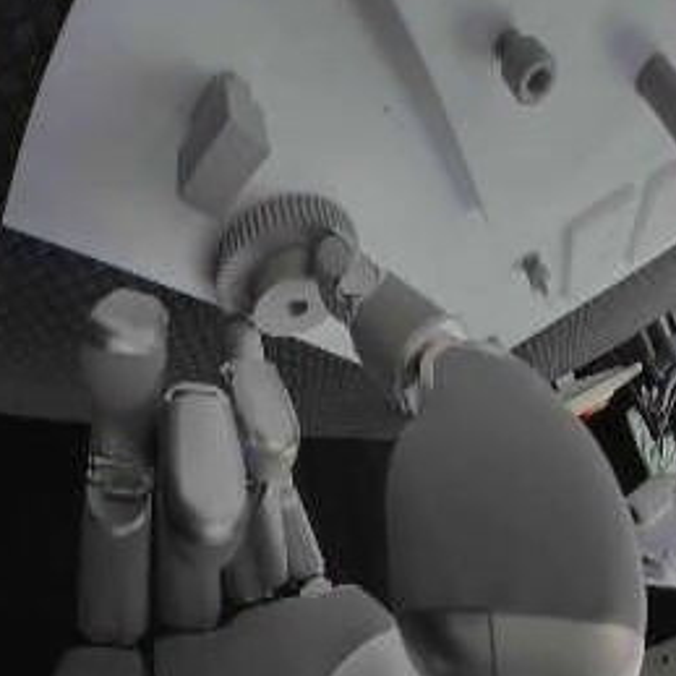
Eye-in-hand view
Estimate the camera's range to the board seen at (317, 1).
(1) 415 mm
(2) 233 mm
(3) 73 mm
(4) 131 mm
3
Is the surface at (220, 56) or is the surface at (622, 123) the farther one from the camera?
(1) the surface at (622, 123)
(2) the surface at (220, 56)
1
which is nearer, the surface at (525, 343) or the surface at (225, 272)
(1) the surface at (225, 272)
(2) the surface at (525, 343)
1
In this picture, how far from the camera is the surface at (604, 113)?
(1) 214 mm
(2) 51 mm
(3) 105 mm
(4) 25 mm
3
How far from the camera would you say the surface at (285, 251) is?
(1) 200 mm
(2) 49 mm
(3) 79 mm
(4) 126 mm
4
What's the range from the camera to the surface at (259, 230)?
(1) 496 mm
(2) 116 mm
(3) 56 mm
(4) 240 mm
2
